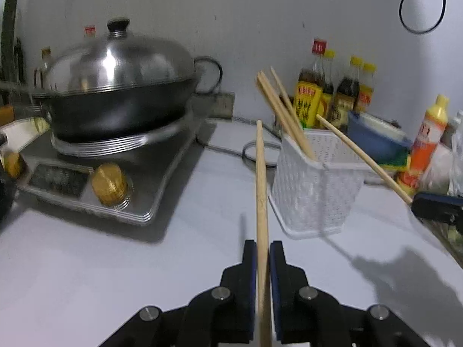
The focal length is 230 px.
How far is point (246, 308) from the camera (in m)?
0.075
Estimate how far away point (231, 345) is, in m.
0.182
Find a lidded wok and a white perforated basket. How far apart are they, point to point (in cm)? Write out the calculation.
Lidded wok: at (116, 82), depth ≈ 22.9 cm
White perforated basket: at (316, 187), depth ≈ 26.3 cm
Difference across the image ≈ 28.1 cm
Depth difference = 26.3 - 22.9 = 3.4 cm
Total distance = √(difference across the image² + depth difference²) = √(28.1² + 3.4²) = 28.3 cm
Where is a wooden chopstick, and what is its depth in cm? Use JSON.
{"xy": [261, 180], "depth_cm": 16.1}
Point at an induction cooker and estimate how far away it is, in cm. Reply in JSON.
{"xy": [105, 172], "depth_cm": 20.8}
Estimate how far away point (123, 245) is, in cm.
25.1
